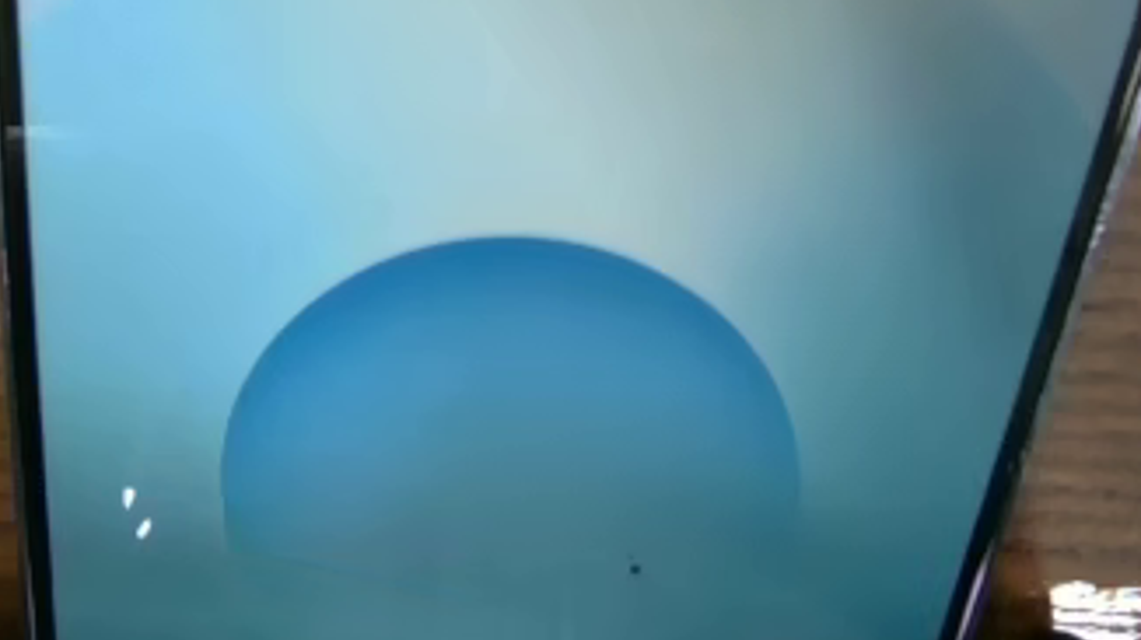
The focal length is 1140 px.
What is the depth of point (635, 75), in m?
0.071
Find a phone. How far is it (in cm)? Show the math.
Position in the image: (561, 117)
Opposite edges: (8, 333), (1062, 333)
Size in pixels = 1062 - 8 = 1054 px
True size ≈ 7.3 cm
Distance from the camera = focal length · true size / size in pixels = 1140 · 7.3 / 1054 = 7.9 cm
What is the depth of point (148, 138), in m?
0.073
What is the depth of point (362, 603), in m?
0.086
